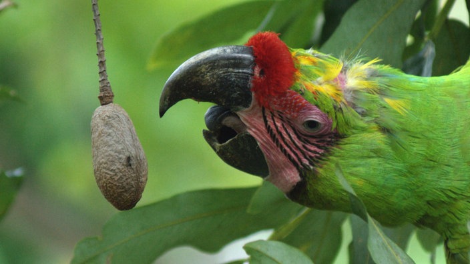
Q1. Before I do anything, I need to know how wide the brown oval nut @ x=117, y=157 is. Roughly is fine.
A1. 0.03 meters

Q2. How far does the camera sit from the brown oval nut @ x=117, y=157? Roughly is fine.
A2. 0.57 meters

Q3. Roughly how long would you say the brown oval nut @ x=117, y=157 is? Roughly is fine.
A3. 0.07 meters

